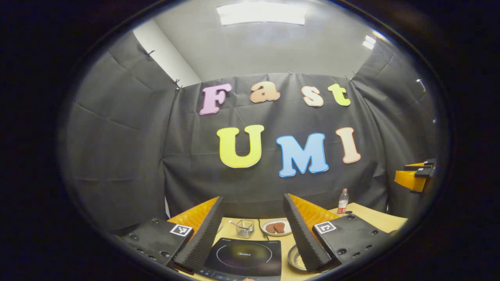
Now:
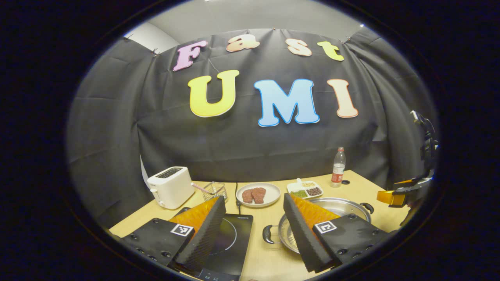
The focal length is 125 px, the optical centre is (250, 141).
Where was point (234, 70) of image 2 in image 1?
[260, 125]
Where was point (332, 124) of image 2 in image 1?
[339, 169]
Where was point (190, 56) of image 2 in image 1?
[216, 101]
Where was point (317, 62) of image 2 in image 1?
[328, 111]
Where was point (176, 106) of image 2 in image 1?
[206, 153]
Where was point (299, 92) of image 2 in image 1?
[313, 146]
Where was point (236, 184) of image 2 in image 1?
[260, 220]
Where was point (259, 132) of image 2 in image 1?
[279, 181]
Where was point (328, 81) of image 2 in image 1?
[336, 131]
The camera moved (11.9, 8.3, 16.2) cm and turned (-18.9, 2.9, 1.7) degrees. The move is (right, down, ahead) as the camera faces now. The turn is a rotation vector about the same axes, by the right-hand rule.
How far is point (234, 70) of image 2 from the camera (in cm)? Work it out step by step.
In image 1: (260, 125)
Lens distortion: too large to triangulate
Estimated depth: about 69.6 cm
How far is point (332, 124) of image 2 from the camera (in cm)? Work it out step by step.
In image 1: (339, 169)
Lens distortion: too large to triangulate
Estimated depth: about 64.2 cm
